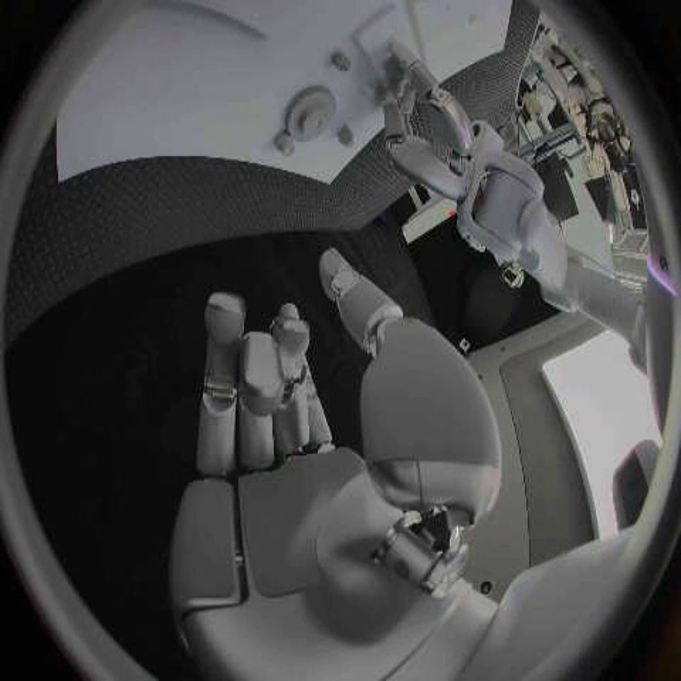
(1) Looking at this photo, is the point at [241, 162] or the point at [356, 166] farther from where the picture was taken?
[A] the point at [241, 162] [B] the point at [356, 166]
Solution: B
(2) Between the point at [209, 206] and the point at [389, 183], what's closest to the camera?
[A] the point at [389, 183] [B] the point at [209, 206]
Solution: B
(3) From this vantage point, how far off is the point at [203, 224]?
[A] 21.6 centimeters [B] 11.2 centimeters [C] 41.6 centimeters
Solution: A
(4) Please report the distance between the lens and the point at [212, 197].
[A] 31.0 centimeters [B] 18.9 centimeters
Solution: B
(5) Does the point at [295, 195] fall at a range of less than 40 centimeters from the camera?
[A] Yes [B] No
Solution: A
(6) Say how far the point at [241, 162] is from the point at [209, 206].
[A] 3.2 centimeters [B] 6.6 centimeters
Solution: B
